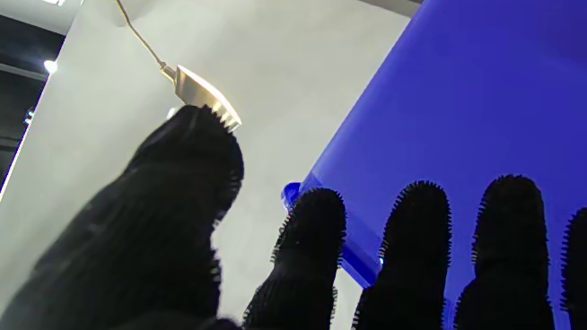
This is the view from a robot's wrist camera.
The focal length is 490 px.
Seen from the camera, the surface at (x=148, y=75) lies at a depth of 38 in.
A string stretched from the surface at (x=73, y=33) to the surface at (x=29, y=89) would measure 210 in.
The surface at (x=21, y=222) lies at roughly 45 in from the camera.
The segment joining the surface at (x=148, y=75) and the surface at (x=16, y=24) has a length of 228 in.
The distance between the lens and the surface at (x=255, y=178) is 32 in.
